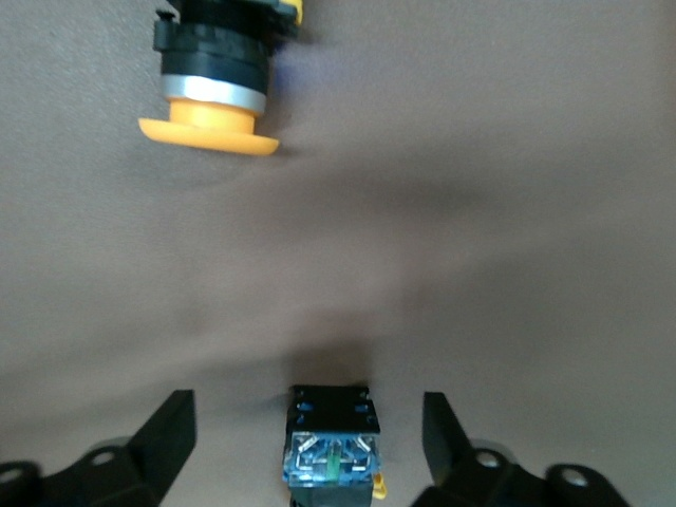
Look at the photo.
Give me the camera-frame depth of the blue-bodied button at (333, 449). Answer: 0.147 m
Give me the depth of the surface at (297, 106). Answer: 0.137 m
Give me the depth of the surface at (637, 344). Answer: 0.177 m
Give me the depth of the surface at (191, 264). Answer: 0.151 m
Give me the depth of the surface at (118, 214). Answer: 0.144 m
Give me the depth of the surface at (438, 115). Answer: 0.142 m
